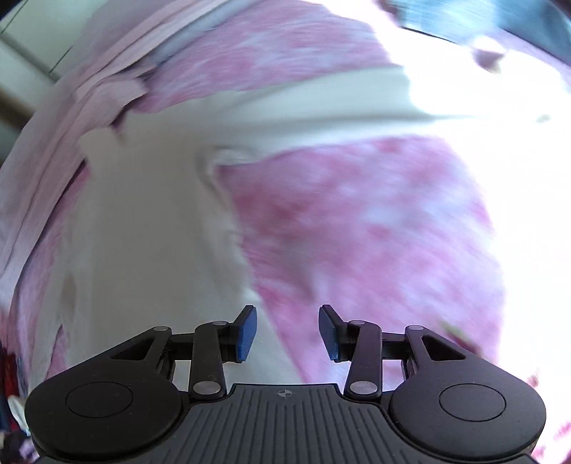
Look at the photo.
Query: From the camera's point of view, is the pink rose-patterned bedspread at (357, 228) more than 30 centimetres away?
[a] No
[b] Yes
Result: [a] No
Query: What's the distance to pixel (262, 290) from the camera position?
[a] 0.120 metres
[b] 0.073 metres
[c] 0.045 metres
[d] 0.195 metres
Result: [d] 0.195 metres
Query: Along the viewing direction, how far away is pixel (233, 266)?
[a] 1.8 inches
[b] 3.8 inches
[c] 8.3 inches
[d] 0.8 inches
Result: [c] 8.3 inches
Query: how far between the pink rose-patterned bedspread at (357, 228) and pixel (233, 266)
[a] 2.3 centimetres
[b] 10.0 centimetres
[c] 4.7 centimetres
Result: [b] 10.0 centimetres
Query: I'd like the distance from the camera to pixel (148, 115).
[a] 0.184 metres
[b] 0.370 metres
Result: [b] 0.370 metres
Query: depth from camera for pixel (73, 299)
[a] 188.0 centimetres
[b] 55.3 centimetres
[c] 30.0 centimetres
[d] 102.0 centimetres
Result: [c] 30.0 centimetres
